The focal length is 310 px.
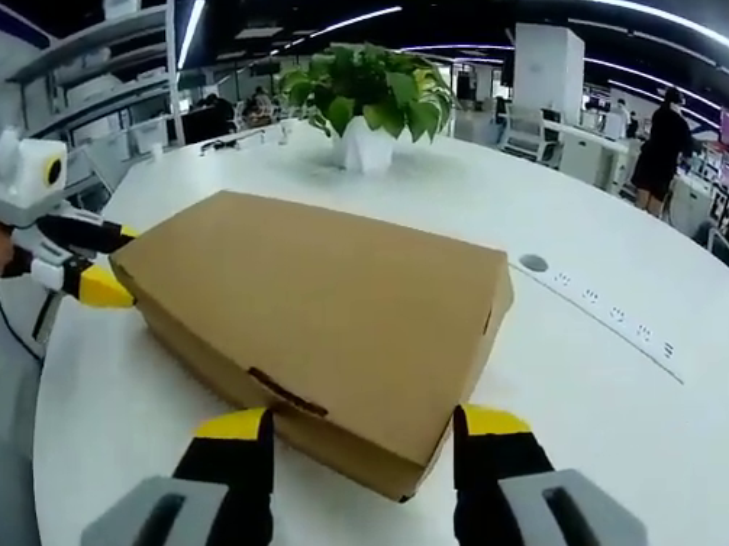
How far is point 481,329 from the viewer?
13.2cm

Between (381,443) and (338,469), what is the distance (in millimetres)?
75

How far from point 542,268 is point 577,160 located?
2.831 meters

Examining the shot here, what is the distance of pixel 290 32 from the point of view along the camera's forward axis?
5.060m

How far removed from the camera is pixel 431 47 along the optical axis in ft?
16.774

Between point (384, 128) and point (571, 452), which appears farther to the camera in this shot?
point (384, 128)

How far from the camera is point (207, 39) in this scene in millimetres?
4396

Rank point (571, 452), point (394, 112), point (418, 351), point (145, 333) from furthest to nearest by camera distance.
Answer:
point (394, 112), point (145, 333), point (571, 452), point (418, 351)

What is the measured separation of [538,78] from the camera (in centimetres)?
386.7

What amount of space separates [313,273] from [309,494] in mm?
135

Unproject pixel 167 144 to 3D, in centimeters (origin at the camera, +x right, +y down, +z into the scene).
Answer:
(-146.6, -97.1, 178.6)

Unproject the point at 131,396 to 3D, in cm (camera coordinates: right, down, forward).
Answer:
(-20.0, 10.5, 19.0)

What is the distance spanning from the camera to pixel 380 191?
545 millimetres

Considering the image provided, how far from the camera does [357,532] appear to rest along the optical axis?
126mm

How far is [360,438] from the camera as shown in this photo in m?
0.092

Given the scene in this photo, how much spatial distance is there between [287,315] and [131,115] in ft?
23.356

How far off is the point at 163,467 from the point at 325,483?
0.117 meters

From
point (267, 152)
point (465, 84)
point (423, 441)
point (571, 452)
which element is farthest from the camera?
point (465, 84)

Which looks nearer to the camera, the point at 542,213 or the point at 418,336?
the point at 418,336

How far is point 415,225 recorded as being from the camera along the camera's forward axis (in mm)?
429

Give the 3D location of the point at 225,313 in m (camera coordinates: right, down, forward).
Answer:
(-0.069, 0.020, 0.140)

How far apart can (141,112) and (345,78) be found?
6.590m

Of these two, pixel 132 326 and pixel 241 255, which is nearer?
pixel 241 255
